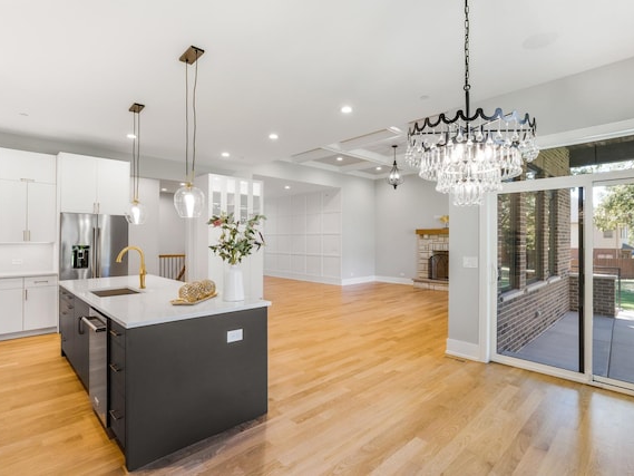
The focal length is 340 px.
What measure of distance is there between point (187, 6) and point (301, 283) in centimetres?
842

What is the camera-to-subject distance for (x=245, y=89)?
364cm

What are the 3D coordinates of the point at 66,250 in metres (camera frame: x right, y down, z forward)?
(-3.67, 0.18, 5.05)

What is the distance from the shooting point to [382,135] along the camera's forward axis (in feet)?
19.9

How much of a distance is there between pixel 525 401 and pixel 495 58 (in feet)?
9.72

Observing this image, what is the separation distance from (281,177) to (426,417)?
653cm

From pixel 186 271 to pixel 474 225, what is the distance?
18.8 feet

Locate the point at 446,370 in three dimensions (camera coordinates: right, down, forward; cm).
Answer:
(137, 140, 355)

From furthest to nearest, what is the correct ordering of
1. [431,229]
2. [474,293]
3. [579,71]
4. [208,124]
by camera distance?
[431,229] > [208,124] > [474,293] > [579,71]

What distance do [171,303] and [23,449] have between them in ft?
4.23

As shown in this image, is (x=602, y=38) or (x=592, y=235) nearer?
(x=602, y=38)

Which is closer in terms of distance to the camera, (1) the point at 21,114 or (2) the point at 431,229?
(1) the point at 21,114

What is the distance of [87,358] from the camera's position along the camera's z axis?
2.94m

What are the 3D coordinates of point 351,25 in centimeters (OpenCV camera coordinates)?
(26, -157, 249)

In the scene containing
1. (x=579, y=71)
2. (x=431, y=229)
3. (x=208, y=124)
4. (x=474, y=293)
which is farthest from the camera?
(x=431, y=229)

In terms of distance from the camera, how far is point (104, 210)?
17.8 ft

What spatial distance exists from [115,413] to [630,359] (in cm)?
442

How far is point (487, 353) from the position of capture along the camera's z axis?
3772 millimetres

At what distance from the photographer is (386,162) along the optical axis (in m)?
8.37

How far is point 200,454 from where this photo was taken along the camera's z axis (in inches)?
86.9

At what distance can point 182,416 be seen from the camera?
2.24 m

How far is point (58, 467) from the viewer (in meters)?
2.12

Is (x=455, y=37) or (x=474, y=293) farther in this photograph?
(x=474, y=293)
